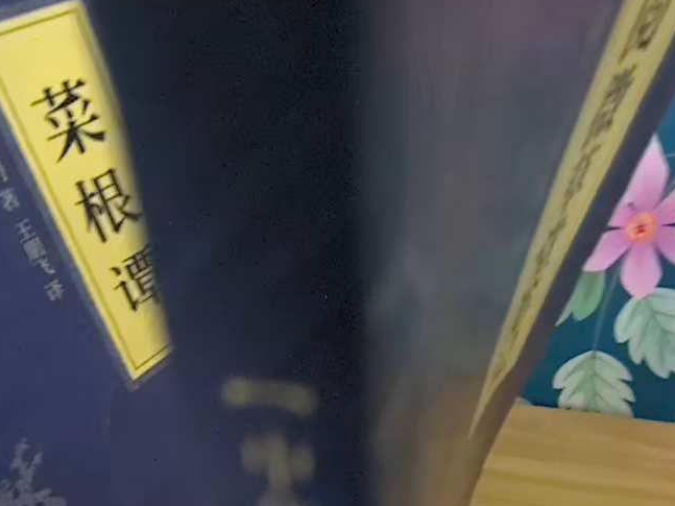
**Question:** From where the camera is, is the spot at (670,207) the more distant one compared to the spot at (152,472)?
**Answer:** Yes.

**Question:** From where the camera is, is the spot at (651,179) the more distant one compared to the spot at (4,442)?
**Answer:** Yes.

**Question:** From where the camera is, is the spot at (544,480) the more distant one compared to the spot at (553,375)?
**Answer:** No.

**Question:** Find the distance between the spot at (570,471) and the camera.
**Answer:** It's about 10.9 inches away.

**Question:** Roughly how far is the spot at (4,442) from the spot at (553,375) in the actual scene?
**Answer:** 13.2 inches or so.

